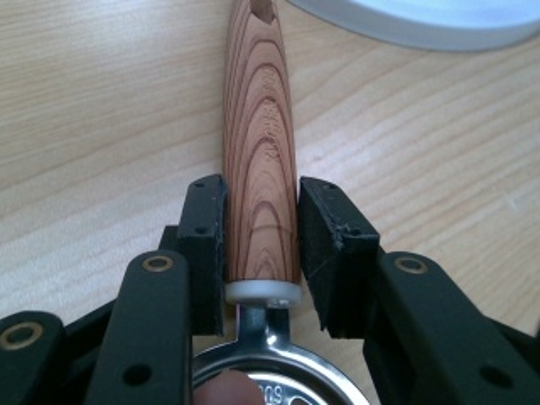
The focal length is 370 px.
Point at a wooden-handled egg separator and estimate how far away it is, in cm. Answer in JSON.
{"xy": [260, 167], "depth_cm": 9.2}
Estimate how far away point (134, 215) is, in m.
0.112
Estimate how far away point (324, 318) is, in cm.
7.6
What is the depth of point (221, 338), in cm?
8.9
